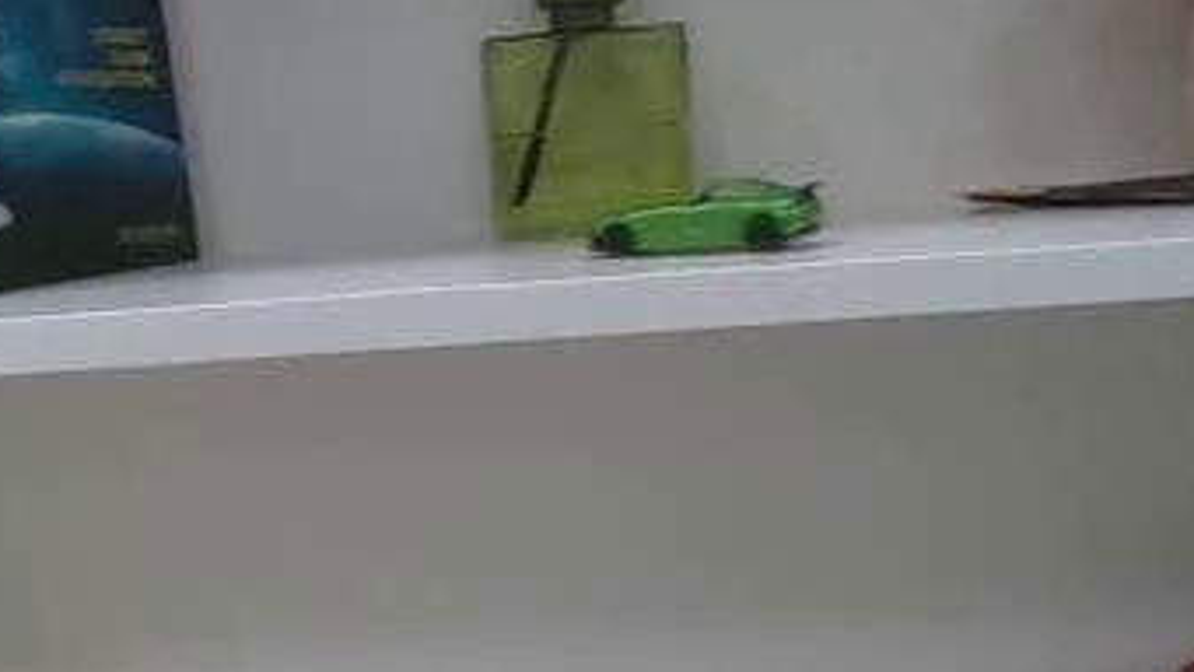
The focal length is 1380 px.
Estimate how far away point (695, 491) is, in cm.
67.5
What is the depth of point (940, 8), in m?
0.626
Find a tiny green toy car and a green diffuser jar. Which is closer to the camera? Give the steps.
Tiny green toy car: at (709, 215), depth ≈ 46.6 cm
Green diffuser jar: at (586, 124), depth ≈ 60.6 cm
Comparison: 46.6 < 60.6
Closer to the camera: tiny green toy car
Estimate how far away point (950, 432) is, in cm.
66.4
